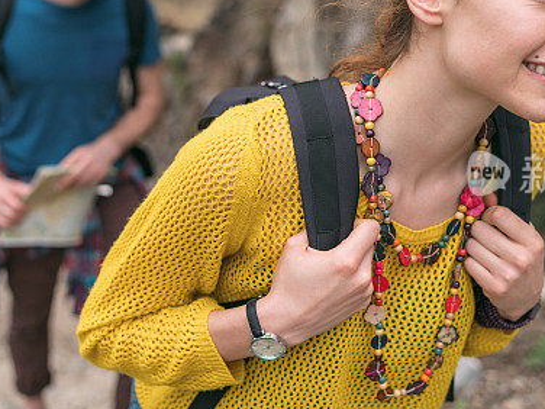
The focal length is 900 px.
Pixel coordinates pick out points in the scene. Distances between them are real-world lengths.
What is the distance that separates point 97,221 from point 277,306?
188 cm

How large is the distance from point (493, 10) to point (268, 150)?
0.42 metres

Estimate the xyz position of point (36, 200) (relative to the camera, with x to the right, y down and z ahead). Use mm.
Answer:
(-799, -12, 3001)

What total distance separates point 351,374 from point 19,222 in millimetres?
1723

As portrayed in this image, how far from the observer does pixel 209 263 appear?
61.4 inches

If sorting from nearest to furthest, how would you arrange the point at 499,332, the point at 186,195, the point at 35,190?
the point at 186,195 → the point at 499,332 → the point at 35,190

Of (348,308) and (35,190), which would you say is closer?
(348,308)

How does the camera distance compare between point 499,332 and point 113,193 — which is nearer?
point 499,332

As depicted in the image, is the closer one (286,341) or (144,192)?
(286,341)

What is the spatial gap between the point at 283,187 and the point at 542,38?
0.47 m

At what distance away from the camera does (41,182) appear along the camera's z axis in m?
2.91

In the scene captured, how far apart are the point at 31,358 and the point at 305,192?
216cm

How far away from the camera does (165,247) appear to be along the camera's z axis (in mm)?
1531

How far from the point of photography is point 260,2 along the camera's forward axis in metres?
5.29

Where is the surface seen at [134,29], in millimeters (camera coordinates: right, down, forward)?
(-504, -636, 3226)

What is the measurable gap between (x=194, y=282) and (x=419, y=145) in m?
0.46

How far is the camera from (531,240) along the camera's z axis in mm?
1656

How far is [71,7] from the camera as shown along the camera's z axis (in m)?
3.10

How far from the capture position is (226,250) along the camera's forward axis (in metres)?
1.57

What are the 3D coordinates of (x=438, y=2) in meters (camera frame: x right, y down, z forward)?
(0.27, -0.33, 1.50)

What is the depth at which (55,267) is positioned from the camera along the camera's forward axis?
3287mm

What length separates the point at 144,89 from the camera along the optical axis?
3342 millimetres

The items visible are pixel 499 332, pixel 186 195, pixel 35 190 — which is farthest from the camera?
pixel 35 190
